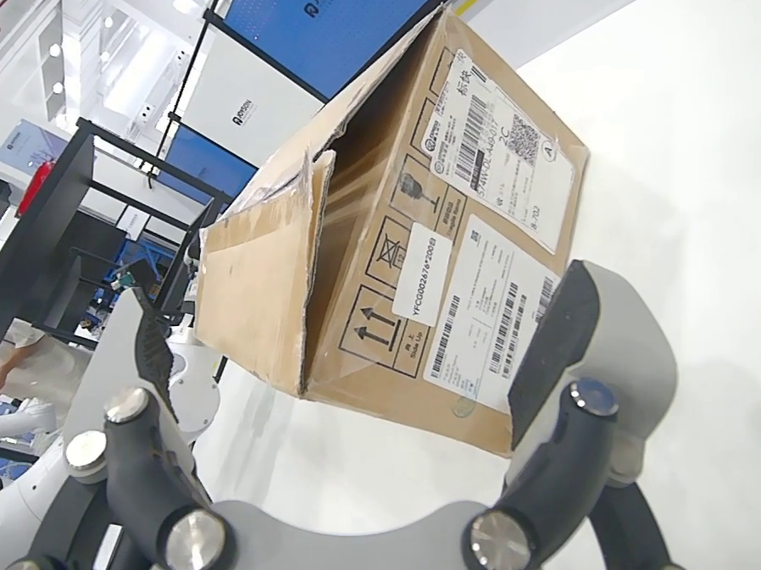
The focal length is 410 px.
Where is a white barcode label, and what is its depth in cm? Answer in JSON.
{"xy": [491, 322], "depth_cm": 25.3}
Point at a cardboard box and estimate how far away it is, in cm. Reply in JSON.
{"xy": [385, 269], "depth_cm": 21.3}
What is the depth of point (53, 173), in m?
0.872
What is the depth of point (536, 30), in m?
1.537
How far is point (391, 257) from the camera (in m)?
0.216
